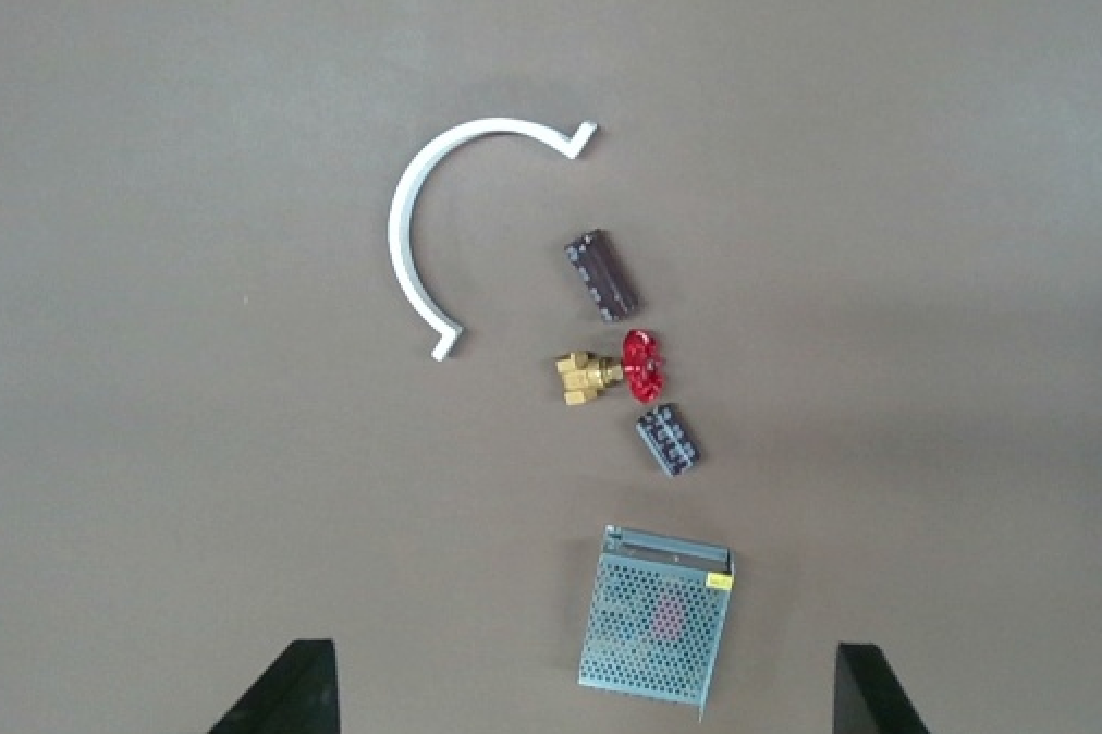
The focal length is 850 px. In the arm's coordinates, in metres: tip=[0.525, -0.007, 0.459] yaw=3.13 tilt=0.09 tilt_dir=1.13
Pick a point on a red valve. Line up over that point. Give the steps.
Red valve: pixel (643, 373)
Spot straight below the gripper: (646, 358)
Error right in the image ≈ -0.002 m
Error up in the image ≈ -0.010 m
Image right, in the arm's axes = (cos(yaw), sin(yaw)) = (cos(3.13), sin(3.13)) = (-1.000, 0.012)
Image up, in the arm's axes = (-sin(yaw), cos(yaw)) = (-0.012, -1.000)
Move = error right × image right + error up × image up = -0.002 × (-1.000, 0.012) + (-0.010) × (-0.012, -1.000) = (0.002, 0.010) m
New position = tip + move = (0.525, -0.007) + (0.002, 0.010) = (0.527, 0.003) m
Length of the move = √(0.002² + 0.010²) = 0.010 m
Lined up before the move (within 0.02 m)? 0.010 < 0.02, so yes
